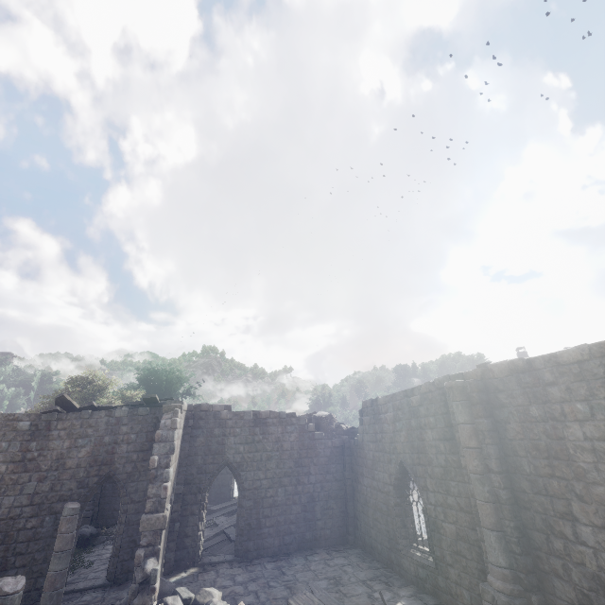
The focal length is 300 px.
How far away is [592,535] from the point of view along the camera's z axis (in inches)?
255

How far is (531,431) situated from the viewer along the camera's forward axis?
7867 mm

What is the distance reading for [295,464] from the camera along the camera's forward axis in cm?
1634

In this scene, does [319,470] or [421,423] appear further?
[319,470]

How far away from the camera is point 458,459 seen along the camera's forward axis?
9.98 metres

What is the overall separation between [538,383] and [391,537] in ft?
31.6

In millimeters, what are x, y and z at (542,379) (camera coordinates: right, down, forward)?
(6118, 1967, 7723)

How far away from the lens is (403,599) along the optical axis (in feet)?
34.0

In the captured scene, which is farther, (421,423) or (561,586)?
(421,423)

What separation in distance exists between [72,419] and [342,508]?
46.9 ft

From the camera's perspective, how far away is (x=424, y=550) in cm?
1137

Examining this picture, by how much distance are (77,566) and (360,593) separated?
13300 millimetres

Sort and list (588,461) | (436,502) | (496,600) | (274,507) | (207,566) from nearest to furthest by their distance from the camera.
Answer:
1. (588,461)
2. (496,600)
3. (436,502)
4. (207,566)
5. (274,507)

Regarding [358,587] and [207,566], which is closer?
[358,587]

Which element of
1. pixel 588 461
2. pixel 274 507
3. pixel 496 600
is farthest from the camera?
pixel 274 507

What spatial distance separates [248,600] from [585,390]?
41.3 feet

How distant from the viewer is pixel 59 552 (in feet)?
33.7

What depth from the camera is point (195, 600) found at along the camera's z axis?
1001 centimetres

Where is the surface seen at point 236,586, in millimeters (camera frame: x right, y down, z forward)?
(-2550, 11027, 11742)

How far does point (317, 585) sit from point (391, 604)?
286 centimetres

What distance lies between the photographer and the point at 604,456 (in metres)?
6.41

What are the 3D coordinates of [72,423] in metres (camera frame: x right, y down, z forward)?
(-10.83, 5.72, 14.23)

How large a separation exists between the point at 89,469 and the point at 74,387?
58.3 feet
